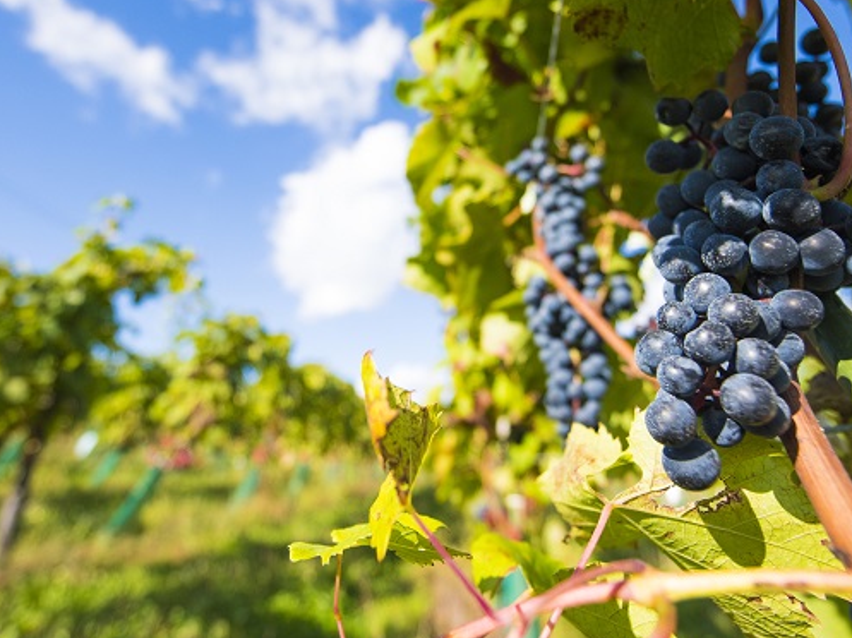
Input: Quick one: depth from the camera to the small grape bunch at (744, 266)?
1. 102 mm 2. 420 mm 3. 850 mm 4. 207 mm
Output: 4
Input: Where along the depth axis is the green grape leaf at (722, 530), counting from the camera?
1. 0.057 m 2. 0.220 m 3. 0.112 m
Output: 2
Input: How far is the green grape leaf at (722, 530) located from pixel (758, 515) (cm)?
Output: 1.4 cm
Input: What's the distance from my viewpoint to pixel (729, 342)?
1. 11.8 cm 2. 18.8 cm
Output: 2
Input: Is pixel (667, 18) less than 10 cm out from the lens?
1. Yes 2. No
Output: 2
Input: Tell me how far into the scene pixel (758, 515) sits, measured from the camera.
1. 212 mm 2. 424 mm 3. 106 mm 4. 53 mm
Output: 1
